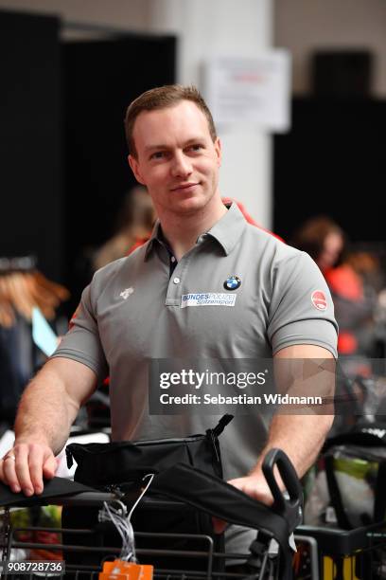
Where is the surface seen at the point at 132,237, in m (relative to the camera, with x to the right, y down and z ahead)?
(-0.33, -0.28, 8.77)

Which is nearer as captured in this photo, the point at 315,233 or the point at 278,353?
the point at 278,353

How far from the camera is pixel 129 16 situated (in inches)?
564

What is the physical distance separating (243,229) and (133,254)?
1.06ft

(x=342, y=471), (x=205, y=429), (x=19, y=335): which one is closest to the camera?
(x=205, y=429)

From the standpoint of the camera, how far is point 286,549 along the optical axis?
98.5 inches

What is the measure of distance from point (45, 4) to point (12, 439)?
10.1 meters

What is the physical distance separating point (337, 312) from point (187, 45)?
2485 mm

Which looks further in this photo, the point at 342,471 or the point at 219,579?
the point at 342,471

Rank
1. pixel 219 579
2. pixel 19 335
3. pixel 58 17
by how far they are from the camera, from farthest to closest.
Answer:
pixel 58 17
pixel 19 335
pixel 219 579

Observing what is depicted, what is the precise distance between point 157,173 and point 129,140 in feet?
0.59

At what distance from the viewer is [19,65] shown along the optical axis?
9.68 meters

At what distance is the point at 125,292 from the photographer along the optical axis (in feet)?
10.9

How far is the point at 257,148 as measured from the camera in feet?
36.5

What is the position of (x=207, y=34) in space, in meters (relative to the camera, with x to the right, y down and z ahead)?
(0.10, -1.72, 10.93)

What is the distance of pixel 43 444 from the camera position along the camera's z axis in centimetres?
297

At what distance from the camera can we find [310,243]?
10379mm

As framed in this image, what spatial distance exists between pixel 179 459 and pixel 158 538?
0.16 m

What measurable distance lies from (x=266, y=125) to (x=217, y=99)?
451mm

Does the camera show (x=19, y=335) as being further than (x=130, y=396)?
Yes

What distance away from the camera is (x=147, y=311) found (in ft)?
10.6

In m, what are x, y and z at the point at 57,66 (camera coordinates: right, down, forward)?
(-0.83, -1.36, 9.85)

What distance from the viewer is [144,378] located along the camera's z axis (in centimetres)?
318
